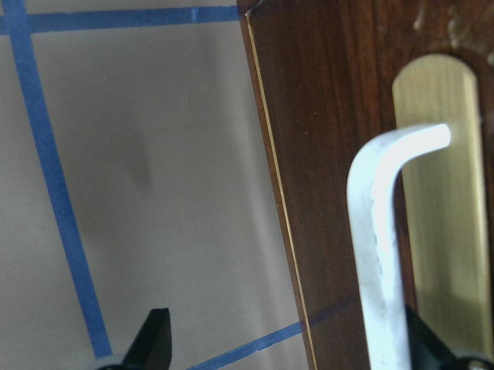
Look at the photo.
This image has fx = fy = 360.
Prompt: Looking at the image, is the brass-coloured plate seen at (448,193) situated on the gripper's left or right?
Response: In this image, the brass-coloured plate seen at (448,193) sits on the gripper's right.

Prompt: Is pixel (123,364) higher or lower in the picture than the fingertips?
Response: In the picture, pixel (123,364) appears lower than the fingertips.

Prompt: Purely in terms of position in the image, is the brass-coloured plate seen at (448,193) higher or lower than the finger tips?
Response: In the image, the brass-coloured plate seen at (448,193) appears higher than the finger tips.

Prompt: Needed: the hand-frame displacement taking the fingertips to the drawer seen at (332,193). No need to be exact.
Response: My fingers reach the drawer seen at (332,193) once I move 0.03 m to the right, 0.05 m up and 0.04 m forward.

